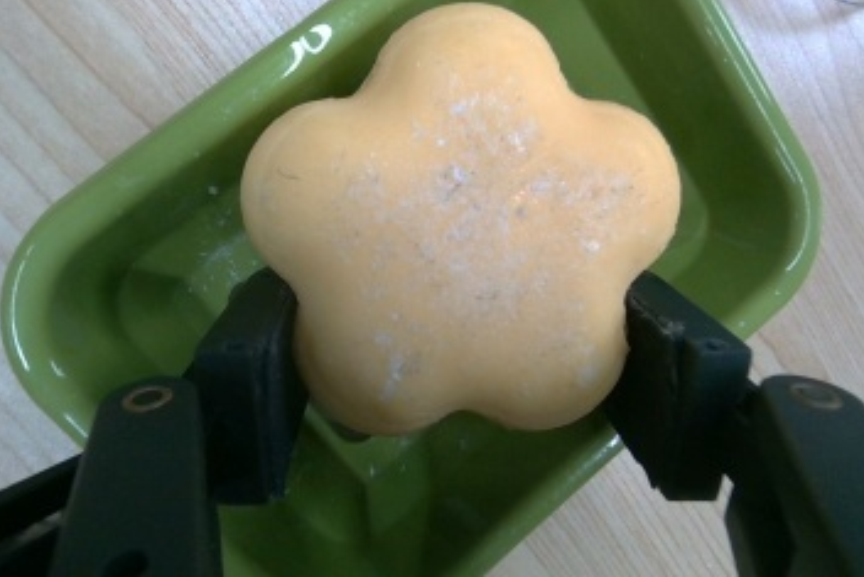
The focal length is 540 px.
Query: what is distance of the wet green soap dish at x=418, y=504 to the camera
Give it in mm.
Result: Close to 102 millimetres.
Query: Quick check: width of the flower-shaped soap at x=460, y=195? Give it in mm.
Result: Around 49 millimetres across.
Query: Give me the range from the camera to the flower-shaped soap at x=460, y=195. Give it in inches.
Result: Somewhere near 2.2 inches.
